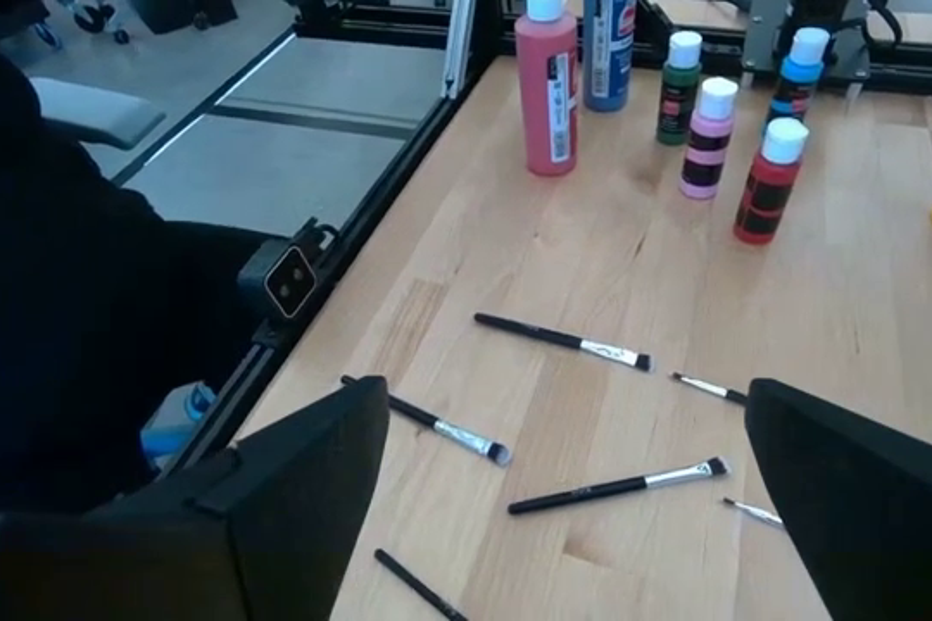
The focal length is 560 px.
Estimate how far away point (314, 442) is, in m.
0.076
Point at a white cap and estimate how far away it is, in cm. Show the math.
Pixel: (786, 137)
Edge pixels: (777, 162), (792, 119)
Apparent span = sqrt((792 - 777)^2 + (162 - 119)^2) = 46 px
Actual span: about 3.0 cm
Distance = focal length * actual span / apparent span = 560 * 3.0 / 46 = 36.5 cm
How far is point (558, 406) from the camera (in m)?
0.378
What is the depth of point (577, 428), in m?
0.366
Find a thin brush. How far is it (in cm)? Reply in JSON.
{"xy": [617, 354], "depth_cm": 39.7}
